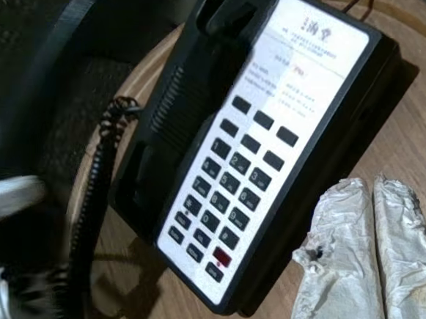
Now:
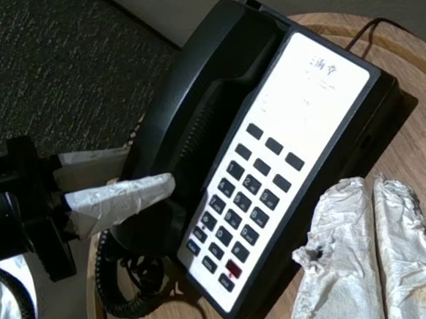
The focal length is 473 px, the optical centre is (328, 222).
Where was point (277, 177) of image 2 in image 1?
[268, 154]
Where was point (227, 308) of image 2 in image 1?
[216, 300]
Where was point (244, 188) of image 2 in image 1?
[231, 167]
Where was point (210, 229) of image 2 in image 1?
[194, 214]
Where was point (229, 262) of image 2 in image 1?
[216, 250]
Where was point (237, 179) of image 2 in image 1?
[223, 158]
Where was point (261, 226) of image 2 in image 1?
[251, 208]
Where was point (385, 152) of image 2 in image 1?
[386, 126]
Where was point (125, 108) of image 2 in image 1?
[102, 79]
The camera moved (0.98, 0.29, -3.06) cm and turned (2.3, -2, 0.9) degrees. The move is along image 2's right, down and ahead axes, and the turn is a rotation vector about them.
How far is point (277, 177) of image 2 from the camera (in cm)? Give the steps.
In image 1: (268, 154)
Lens distortion: small
Corrected for the turn = (268, 154) rotated by (-2.3, 2, -0.9) degrees = (284, 174)
Disparity in x = 284 - 277 = 7 px, too small to triangulate
Estimated depth: about 33.1 cm
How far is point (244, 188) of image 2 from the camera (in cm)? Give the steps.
In image 1: (231, 167)
Lens distortion: small
Corrected for the turn = (231, 167) rotated by (-2.3, 2, -0.9) degrees = (248, 188)
Disparity in x = 248 - 244 = 4 px, too small to triangulate
Estimated depth: about 34.8 cm
